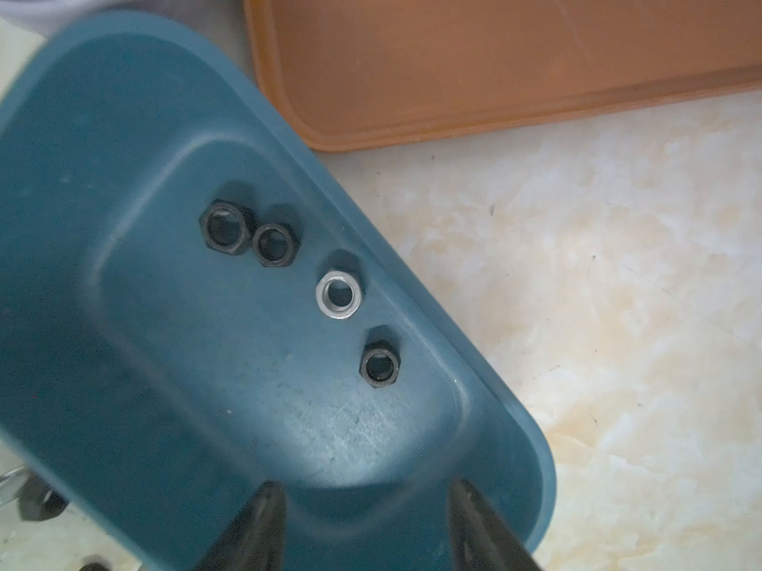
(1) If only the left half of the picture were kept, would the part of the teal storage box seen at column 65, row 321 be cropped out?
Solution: No
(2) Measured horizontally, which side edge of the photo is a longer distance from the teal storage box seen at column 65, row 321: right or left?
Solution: Right
